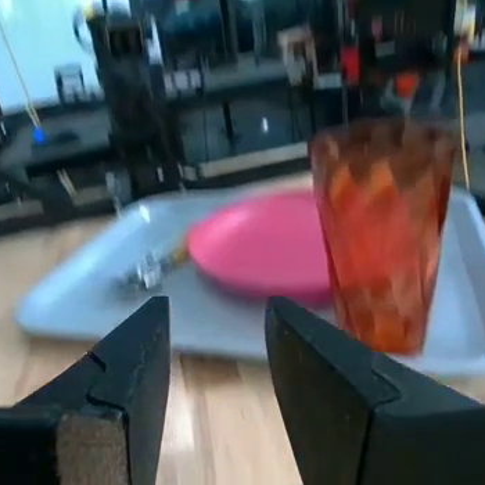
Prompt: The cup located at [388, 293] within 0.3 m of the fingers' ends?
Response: Yep.

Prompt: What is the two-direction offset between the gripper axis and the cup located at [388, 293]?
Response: Right: 0.133 m / down: 0.087 m.

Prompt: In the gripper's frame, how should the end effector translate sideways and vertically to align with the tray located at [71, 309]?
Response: Left: 0.126 m / down: 0.187 m.

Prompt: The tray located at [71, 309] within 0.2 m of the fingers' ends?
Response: Nope.

